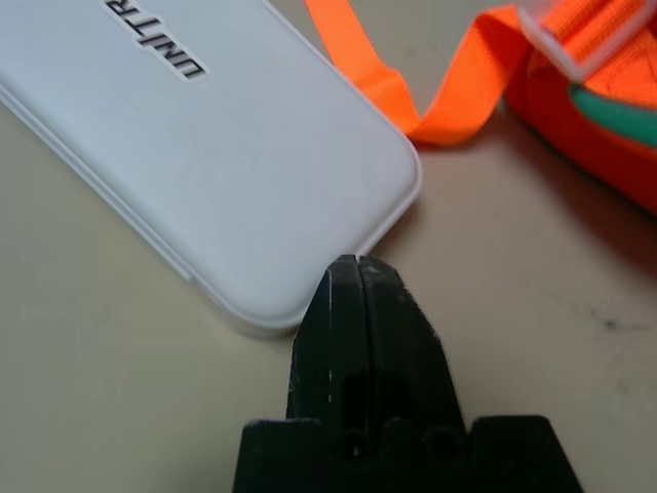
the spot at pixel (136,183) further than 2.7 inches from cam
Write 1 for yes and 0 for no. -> 1
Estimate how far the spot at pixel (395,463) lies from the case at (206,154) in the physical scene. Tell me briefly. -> 4.2 inches
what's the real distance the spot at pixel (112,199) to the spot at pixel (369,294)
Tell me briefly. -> ~4.1 inches
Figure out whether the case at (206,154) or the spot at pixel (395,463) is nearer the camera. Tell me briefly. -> It looks like the spot at pixel (395,463) is nearer.
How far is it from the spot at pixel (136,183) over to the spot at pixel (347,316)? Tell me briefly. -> About 3.3 inches apart.
